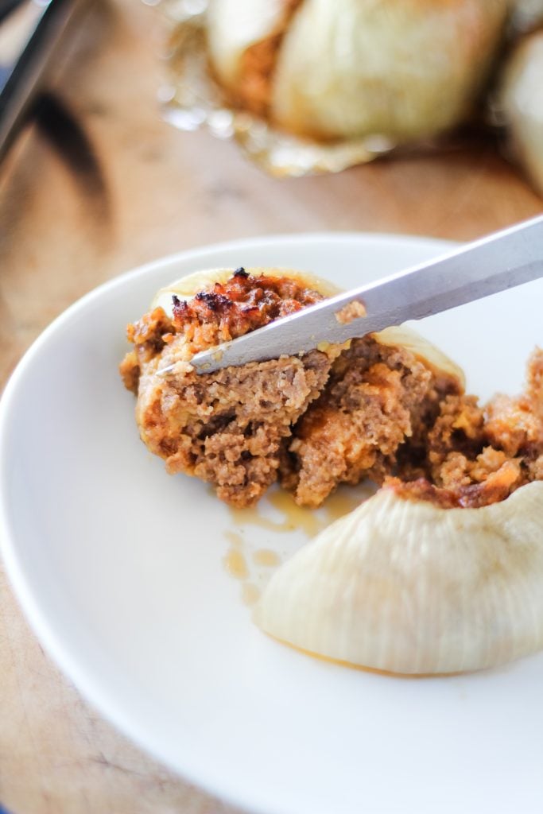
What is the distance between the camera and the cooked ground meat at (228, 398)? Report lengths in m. 0.302
